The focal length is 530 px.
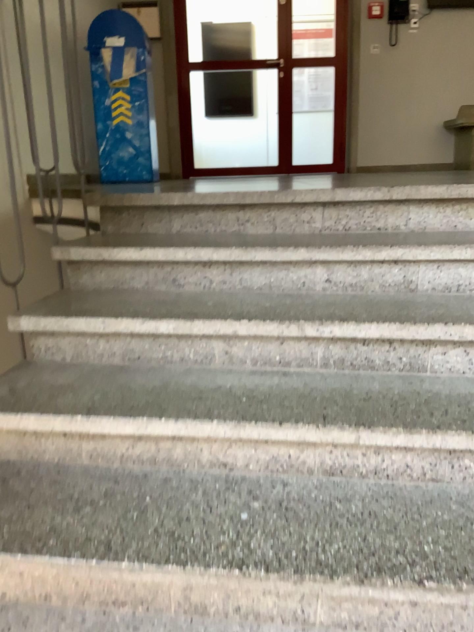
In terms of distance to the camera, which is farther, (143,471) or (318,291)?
(318,291)

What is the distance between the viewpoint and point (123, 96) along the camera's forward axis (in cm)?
351

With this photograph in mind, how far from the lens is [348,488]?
126 cm

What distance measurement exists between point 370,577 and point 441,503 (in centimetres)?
29

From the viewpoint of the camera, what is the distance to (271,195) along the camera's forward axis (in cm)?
207

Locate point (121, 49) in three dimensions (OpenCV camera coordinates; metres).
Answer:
(-0.75, -1.69, 3.44)

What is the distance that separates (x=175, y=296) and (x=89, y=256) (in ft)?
1.26

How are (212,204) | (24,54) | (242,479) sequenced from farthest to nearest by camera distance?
(24,54) > (212,204) > (242,479)

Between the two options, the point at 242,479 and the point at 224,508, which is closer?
the point at 224,508

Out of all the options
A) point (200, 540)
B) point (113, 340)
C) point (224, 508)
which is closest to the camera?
point (200, 540)

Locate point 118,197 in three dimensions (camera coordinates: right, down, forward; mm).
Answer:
(-490, -465, 2201)

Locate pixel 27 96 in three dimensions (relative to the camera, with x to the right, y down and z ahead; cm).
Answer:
(-117, -119, 295)

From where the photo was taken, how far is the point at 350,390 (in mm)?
1429

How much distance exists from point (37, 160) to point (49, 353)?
1703mm

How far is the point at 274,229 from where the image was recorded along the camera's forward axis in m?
1.88

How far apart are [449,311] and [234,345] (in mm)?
653

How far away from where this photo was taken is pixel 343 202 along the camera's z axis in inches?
78.1

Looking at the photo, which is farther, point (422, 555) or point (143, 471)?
point (143, 471)

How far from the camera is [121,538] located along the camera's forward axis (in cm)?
113

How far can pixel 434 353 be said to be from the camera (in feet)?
4.87

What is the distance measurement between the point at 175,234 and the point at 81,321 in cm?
51

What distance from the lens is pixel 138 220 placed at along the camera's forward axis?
6.88 ft

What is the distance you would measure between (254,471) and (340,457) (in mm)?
219
